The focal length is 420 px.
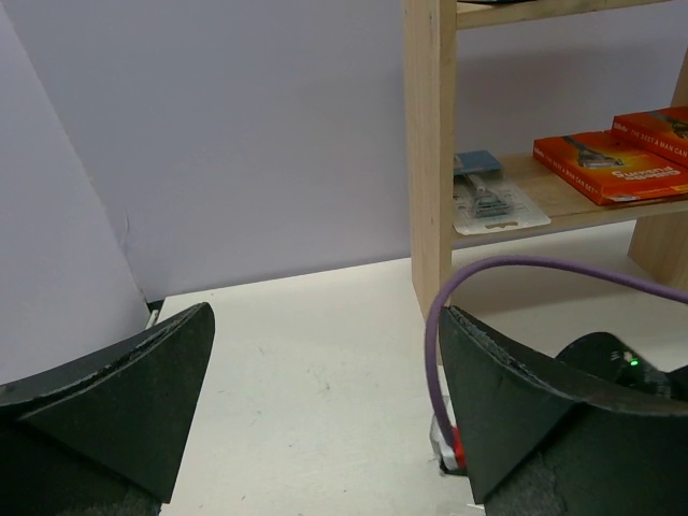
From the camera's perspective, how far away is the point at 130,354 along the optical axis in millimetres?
96

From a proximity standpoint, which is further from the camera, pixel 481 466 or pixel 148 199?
pixel 148 199

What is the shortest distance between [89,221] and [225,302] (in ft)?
0.831

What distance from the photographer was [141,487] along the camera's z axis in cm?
9.6

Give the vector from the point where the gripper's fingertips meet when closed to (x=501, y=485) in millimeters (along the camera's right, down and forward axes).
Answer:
(40, 31, -58)

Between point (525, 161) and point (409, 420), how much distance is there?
39.5 centimetres

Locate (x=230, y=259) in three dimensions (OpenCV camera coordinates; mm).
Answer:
(-204, -6, 777)

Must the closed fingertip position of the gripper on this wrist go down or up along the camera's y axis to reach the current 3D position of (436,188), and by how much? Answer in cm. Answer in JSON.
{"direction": "up", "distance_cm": 9.7}

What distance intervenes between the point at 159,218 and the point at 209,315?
640 millimetres

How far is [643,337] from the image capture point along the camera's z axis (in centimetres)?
58.2

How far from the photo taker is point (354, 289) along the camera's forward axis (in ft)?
2.461

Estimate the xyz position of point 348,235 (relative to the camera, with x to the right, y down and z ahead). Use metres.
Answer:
(0.013, -0.049, 0.777)

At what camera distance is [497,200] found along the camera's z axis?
50.4 cm

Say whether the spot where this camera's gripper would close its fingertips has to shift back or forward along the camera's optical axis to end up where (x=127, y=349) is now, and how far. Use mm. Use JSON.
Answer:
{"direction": "back", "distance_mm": 52}

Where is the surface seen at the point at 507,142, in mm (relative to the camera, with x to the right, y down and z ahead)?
(278, -202, 703)

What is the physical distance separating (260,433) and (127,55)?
1.782ft

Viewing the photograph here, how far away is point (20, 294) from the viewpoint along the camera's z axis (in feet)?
1.592

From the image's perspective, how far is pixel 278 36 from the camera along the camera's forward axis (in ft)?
1.936

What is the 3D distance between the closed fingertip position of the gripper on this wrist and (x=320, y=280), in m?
0.639

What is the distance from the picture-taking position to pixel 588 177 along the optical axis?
48.7 centimetres

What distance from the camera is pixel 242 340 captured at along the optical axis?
678mm

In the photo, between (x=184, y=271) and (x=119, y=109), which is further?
(x=184, y=271)

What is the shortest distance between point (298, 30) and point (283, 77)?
0.220 ft

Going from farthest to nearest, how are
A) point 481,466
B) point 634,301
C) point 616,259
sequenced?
point 616,259, point 634,301, point 481,466

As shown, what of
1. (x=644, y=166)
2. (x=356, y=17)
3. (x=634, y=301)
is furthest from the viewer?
(x=634, y=301)

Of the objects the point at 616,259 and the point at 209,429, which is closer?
the point at 209,429

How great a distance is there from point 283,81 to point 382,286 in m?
0.370
